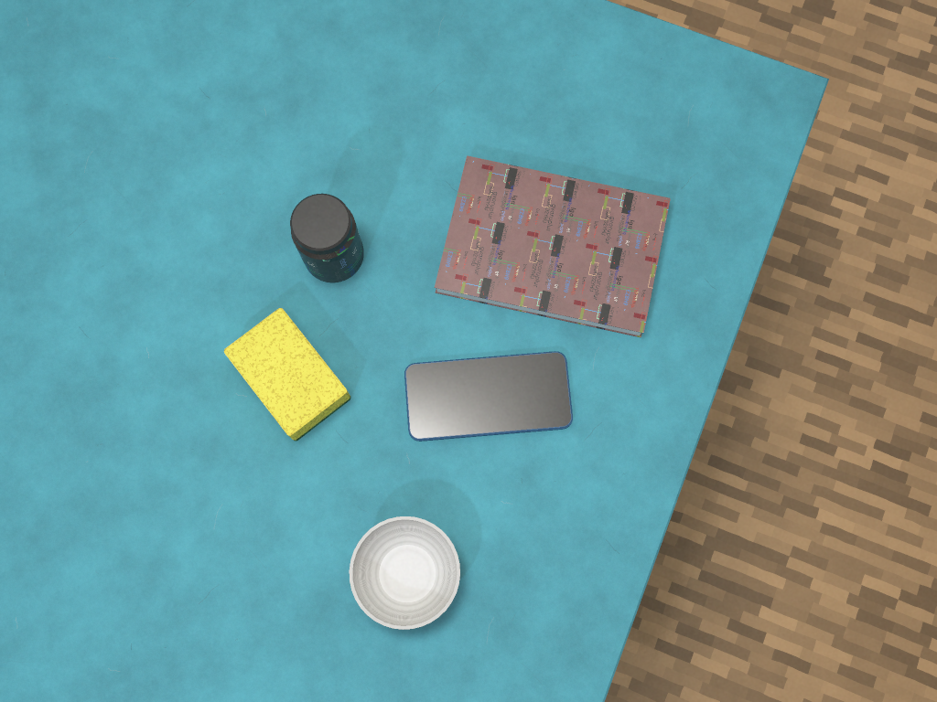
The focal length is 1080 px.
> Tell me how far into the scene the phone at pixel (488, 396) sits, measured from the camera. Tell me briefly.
105.3 centimeters from the camera.
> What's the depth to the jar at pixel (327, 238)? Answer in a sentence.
I'd estimate 99.6 centimeters.
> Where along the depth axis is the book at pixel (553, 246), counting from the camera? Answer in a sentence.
The depth is 107.6 centimeters.
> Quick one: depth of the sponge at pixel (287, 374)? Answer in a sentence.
It's 103.0 centimeters away.
